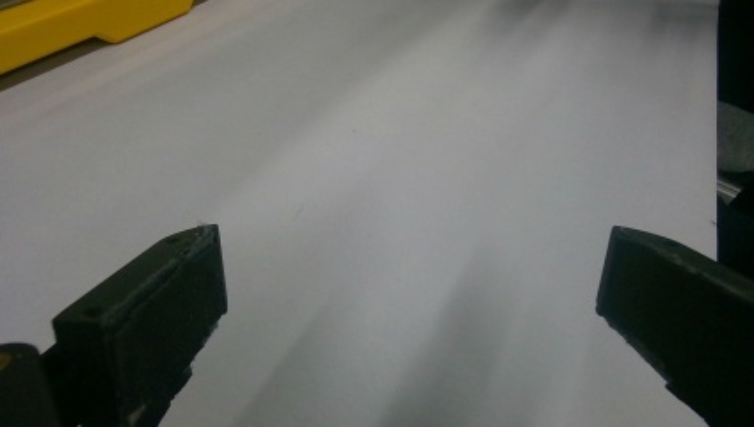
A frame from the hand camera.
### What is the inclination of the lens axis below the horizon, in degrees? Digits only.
54

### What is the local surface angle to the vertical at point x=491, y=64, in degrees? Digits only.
90

